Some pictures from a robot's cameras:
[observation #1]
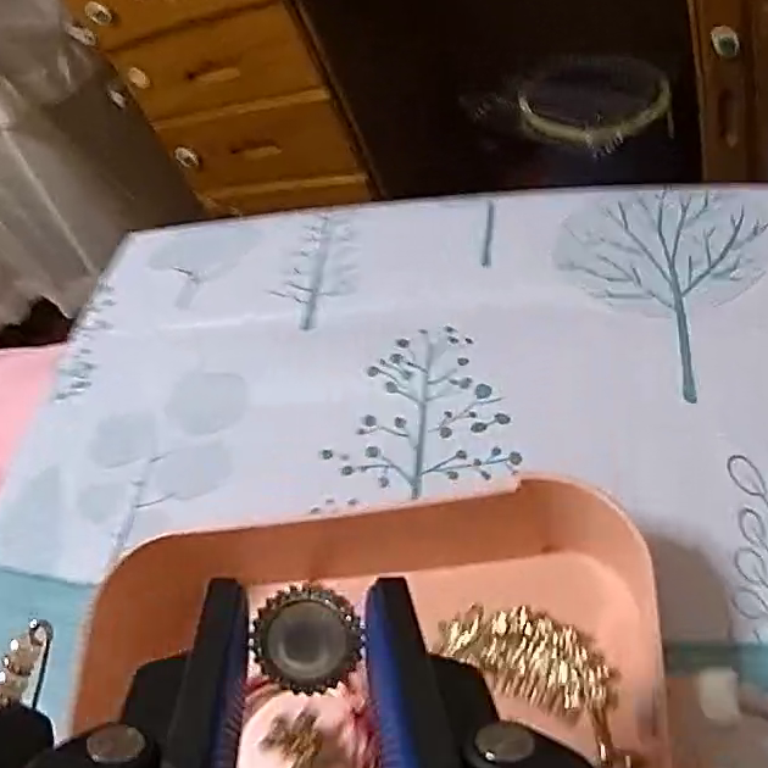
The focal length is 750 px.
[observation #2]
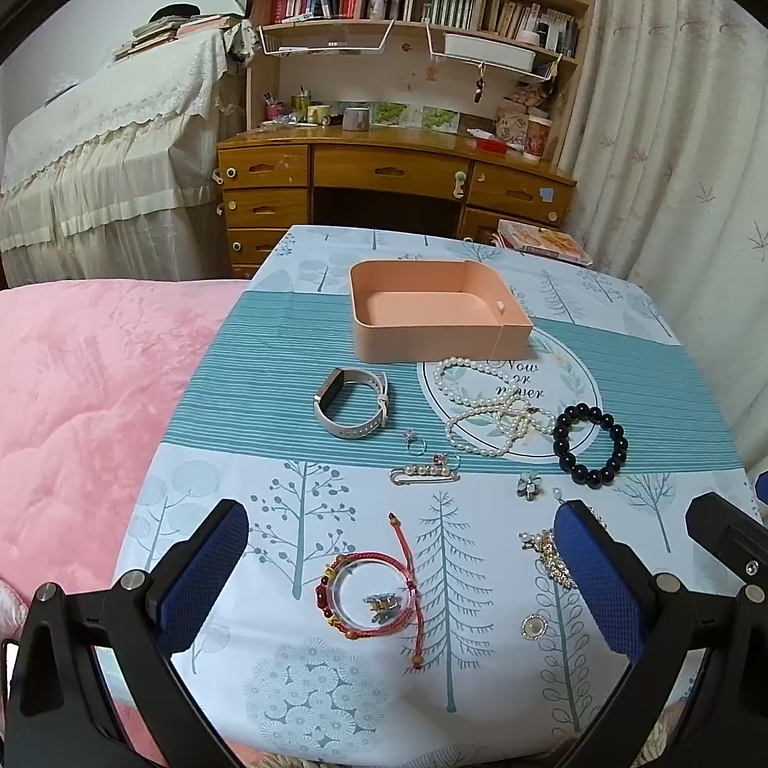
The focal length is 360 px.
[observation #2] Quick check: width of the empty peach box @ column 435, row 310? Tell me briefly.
I'd put it at 0.187 meters.
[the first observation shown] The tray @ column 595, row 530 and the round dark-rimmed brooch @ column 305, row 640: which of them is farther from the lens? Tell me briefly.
The tray is deeper.
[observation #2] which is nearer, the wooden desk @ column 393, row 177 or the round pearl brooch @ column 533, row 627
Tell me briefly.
The round pearl brooch is nearer the lens.
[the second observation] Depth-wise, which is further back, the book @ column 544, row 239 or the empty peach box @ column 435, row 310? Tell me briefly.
That would be the book.
